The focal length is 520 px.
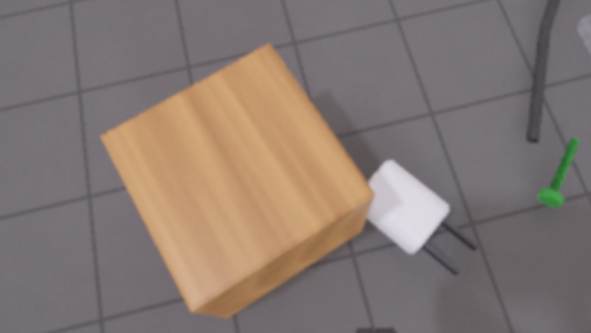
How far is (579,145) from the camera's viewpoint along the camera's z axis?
22.6cm

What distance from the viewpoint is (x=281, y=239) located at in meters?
0.155

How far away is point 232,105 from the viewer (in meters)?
0.169

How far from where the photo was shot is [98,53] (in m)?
0.251

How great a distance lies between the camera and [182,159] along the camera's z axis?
16.4cm

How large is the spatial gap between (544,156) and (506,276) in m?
0.057

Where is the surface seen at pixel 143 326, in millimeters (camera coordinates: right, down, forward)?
(-60, 63, 212)

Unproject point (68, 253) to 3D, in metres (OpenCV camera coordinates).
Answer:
(-0.095, 0.036, 0.222)

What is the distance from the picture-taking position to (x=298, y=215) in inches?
6.19

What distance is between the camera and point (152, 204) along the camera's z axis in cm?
16.0

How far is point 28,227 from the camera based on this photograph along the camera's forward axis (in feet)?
0.743

